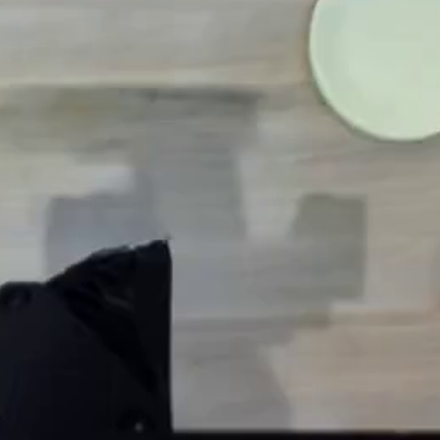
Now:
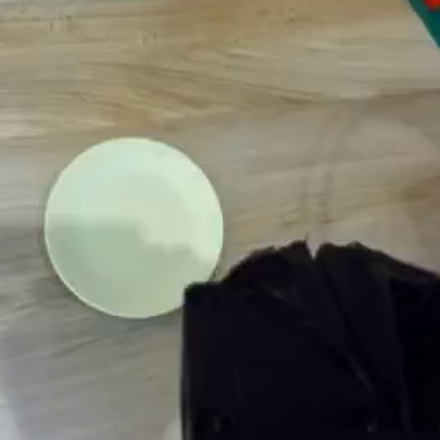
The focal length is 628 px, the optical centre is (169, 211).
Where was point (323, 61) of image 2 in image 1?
out of view
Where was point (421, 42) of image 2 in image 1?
out of view
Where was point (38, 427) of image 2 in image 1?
[275, 228]
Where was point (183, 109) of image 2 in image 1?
out of view
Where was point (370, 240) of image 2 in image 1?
out of view
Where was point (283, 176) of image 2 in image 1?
out of view
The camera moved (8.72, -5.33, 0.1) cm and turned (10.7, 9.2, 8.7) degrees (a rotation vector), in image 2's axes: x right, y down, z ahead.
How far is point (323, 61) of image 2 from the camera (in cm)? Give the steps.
Same point in image 1: out of view, so can't triangulate
Depth by eye ≈ 46.0 cm
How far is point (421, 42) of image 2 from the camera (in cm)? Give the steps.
Same point in image 1: out of view, so can't triangulate
Depth by eye ≈ 48.2 cm
